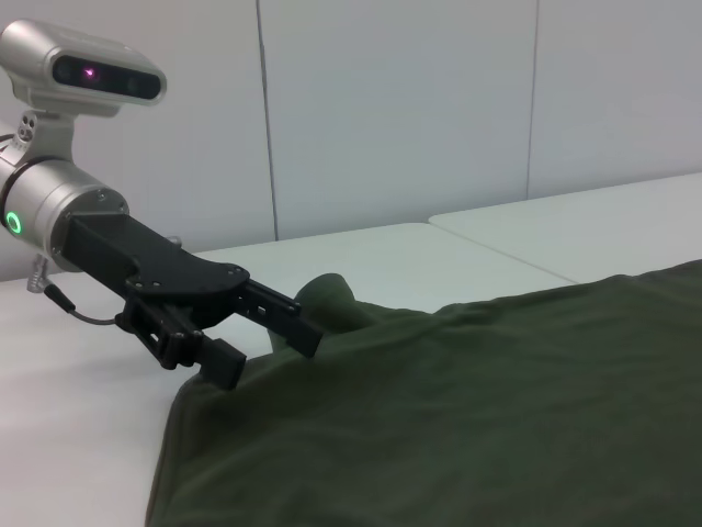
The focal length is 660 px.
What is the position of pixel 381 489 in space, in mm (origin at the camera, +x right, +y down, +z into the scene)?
(12, 116, 346)

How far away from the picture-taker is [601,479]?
13.78 inches

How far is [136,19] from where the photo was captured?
72.0 centimetres

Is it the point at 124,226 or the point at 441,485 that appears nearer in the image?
the point at 441,485

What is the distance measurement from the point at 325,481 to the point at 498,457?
97 mm

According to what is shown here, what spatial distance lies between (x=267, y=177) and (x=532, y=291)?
0.37 m

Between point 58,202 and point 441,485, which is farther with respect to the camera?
point 58,202

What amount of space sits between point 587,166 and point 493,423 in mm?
722

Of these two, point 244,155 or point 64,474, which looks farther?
point 244,155

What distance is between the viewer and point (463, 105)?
2.977ft

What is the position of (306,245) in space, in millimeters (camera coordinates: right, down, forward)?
(-62, -24, 805)

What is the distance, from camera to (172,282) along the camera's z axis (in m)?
0.40

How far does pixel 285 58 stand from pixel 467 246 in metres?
0.31

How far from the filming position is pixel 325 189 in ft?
2.83

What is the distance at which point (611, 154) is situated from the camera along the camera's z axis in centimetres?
103.7

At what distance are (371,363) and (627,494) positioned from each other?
0.19 meters

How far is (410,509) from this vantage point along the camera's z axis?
0.33 m

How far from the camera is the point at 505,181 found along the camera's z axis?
97.4 cm

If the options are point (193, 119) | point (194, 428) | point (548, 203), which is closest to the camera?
point (194, 428)

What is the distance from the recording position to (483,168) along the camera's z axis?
37.46 inches

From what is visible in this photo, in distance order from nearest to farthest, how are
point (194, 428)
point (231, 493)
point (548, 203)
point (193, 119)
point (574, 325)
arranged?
point (231, 493) < point (194, 428) < point (574, 325) < point (193, 119) < point (548, 203)

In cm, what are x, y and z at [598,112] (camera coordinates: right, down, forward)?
(36.0, -22.8, 100.1)

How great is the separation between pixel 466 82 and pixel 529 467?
25.42 inches
